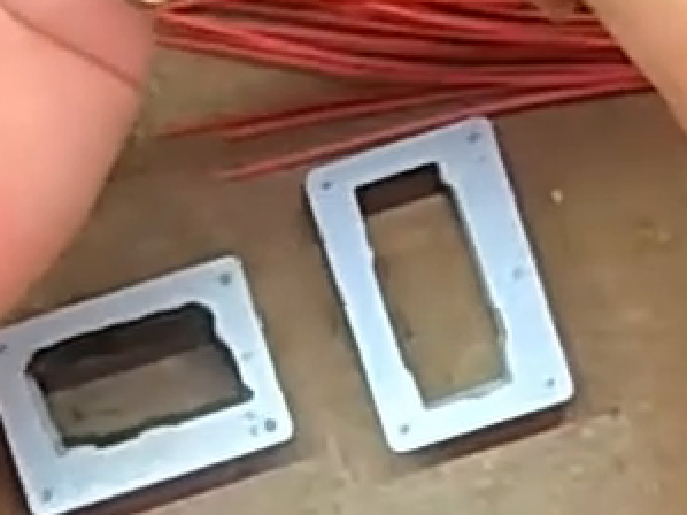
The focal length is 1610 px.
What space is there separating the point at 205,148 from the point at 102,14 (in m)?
0.10

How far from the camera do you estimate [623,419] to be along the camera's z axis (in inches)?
13.67

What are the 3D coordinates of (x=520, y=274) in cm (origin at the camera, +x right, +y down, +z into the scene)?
(3.6, 0.3, 32.9)

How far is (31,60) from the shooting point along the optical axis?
0.24 metres

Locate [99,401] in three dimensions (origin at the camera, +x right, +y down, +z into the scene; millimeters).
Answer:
(-52, 31, 340)

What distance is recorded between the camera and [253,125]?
342 millimetres

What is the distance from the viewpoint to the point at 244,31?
0.34 m

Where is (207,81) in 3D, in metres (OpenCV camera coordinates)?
(-0.029, -0.037, 0.341)

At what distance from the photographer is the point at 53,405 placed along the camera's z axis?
0.34m

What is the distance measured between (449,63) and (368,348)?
0.207 ft

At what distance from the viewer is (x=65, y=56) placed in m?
0.24

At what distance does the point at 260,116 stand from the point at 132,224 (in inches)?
1.41

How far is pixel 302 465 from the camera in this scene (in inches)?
13.58

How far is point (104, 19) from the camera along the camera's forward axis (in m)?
0.25

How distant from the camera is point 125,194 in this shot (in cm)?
34.0

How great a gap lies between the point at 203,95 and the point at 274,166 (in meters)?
0.02
